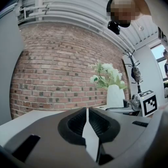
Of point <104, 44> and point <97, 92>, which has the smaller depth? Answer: The closer one is point <97, 92>.
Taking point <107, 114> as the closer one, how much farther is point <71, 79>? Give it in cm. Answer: 47.4 centimetres behind.
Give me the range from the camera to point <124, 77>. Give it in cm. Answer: Around 104.2 centimetres.
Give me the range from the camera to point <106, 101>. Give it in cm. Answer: Approximately 66.9 centimetres.
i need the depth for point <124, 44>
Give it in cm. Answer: That's 120.3 centimetres.
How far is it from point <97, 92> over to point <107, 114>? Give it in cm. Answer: Roughly 59.4 centimetres in a straight line.
